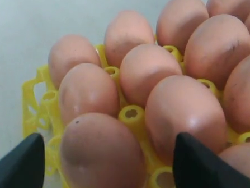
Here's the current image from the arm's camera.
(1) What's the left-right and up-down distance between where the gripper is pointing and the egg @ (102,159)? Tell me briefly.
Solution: The move is 0.004 m to the left and 0.006 m down.
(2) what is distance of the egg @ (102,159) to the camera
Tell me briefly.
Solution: I'd say 0.124 m.
